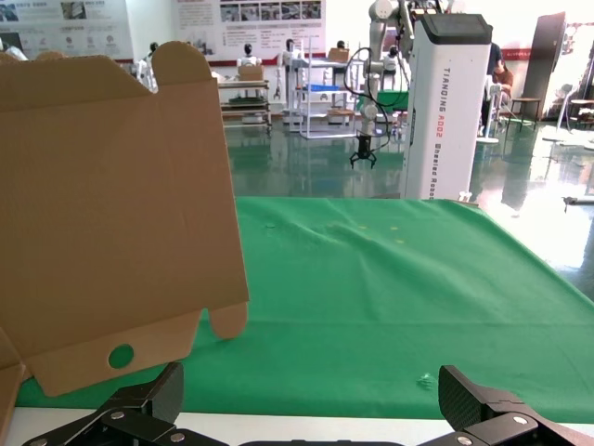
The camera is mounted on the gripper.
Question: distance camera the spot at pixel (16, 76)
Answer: 24.0 centimetres

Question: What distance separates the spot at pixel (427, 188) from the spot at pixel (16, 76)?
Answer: 148.3 centimetres

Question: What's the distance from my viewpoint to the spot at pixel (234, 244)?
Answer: 34.1 centimetres

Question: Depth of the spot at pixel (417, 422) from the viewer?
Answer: 29.1 centimetres

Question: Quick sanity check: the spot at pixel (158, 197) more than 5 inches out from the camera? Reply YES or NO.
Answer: YES

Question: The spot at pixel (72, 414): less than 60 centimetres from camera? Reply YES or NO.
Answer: YES

